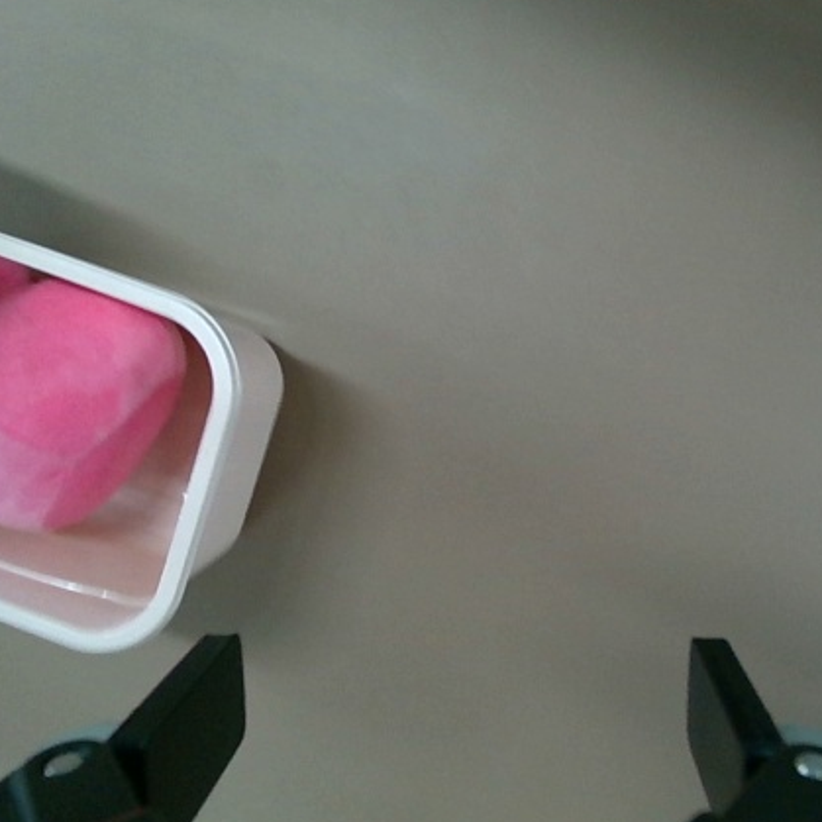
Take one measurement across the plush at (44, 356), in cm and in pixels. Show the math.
Real size: about 17.0 cm
Opposite edges: (15, 277), (100, 504)
Size in the image = sqrt((100 - 15)^2 + (504 - 277)^2) = 242 px
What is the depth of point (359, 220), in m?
0.597
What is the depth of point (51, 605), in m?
0.502
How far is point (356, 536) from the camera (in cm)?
61.1
